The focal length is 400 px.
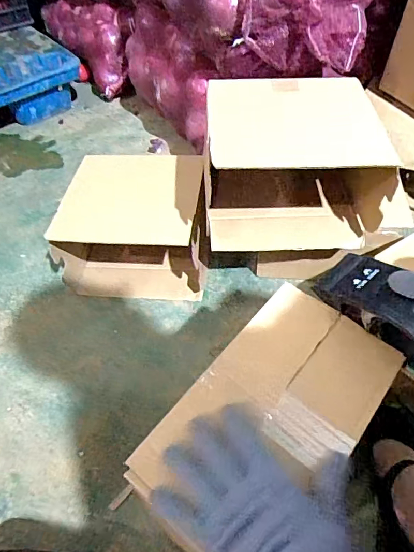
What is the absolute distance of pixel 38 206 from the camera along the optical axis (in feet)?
3.361

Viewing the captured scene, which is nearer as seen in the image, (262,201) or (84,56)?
(262,201)

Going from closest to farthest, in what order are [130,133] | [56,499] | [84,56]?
[56,499] → [130,133] → [84,56]

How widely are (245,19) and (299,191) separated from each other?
1.029 ft

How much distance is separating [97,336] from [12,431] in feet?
0.652

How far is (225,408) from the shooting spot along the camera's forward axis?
35.8 cm

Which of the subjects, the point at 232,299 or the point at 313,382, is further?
the point at 232,299

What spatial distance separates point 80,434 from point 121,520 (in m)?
0.145

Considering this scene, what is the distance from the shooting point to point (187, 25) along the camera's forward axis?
924mm

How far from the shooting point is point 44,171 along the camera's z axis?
1.132 meters

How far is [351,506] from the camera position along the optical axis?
539 mm

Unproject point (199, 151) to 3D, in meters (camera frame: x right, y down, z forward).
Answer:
(-0.018, -0.294, 0.956)

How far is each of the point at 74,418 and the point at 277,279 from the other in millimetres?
442

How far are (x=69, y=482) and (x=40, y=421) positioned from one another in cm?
11.4

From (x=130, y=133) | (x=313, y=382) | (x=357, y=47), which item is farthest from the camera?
(x=130, y=133)

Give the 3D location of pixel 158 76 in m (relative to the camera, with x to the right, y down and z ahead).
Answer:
(-0.132, -0.544, 1.102)

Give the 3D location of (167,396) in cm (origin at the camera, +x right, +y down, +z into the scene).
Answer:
(-6.5, 20.0, 66.6)

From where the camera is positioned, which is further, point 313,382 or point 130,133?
point 130,133

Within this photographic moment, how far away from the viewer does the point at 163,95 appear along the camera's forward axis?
1032 mm

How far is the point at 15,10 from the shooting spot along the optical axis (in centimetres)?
153.7

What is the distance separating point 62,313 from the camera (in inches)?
30.71

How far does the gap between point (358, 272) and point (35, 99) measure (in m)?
1.271

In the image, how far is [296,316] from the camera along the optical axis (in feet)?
1.412
